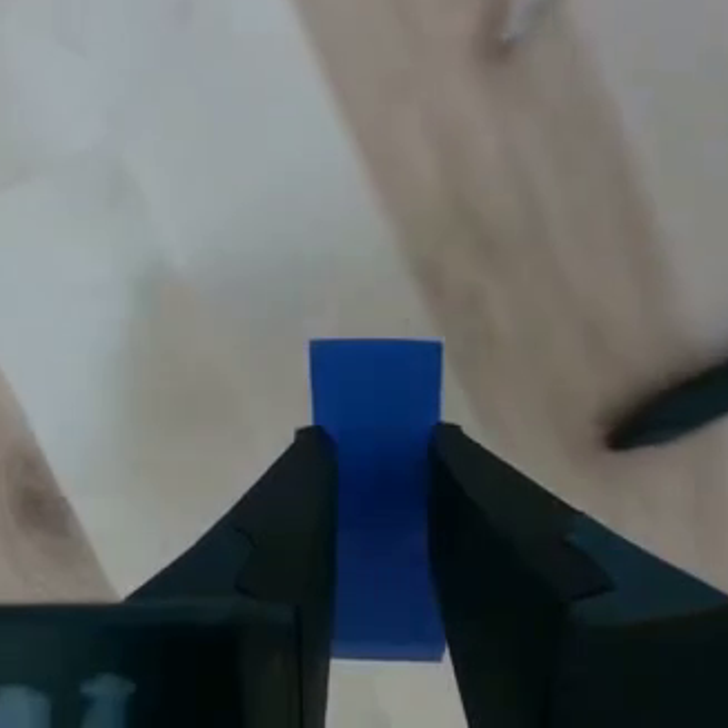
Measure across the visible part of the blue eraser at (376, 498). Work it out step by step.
Actual size ≈ 4.3 cm
Endpoints: (375, 339), (378, 659)
Size in the image = √((378 - 375)² + (659 - 339)²) = 320 px
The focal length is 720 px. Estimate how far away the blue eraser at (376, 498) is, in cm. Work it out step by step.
Depth = focal length · actual size / size in the image = 720 · 4.3 / 320 = 9.7 cm
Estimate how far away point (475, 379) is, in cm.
13.4
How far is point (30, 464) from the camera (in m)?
0.147
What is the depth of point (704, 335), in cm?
12.8
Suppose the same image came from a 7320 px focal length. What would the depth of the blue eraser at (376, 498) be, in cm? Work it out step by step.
Depth = focal length · actual size / size in the image = 7320 · 4.3 / 320 = 98.4 cm
